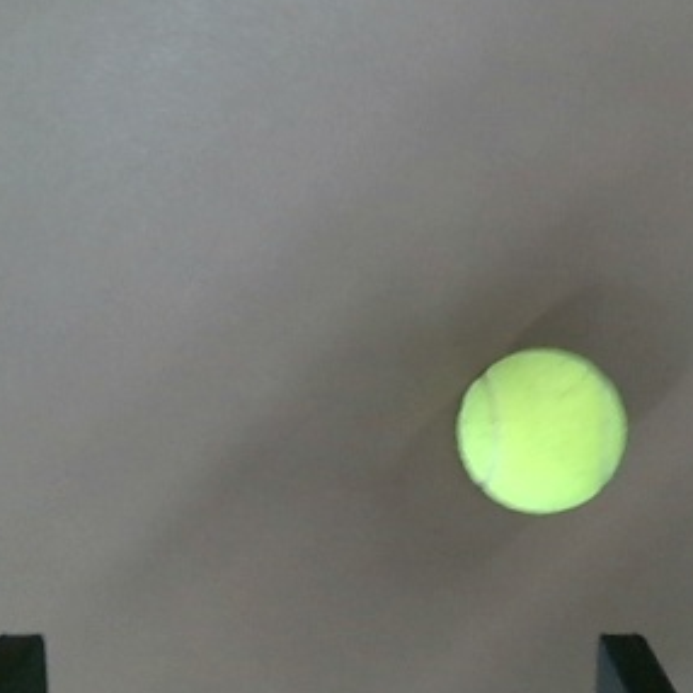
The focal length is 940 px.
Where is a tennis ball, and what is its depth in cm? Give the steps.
Position in the image: (539, 425)
Edge pixels: (459, 431), (626, 431)
Size in pixels = 626 - 459 = 167 px
Physical size ≈ 6.6 cm
Depth = focal length × physical size / size in pixels = 940 × 6.6 / 167 = 37.1 cm
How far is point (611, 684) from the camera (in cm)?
13.8
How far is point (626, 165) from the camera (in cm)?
39.5
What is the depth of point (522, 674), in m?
0.435
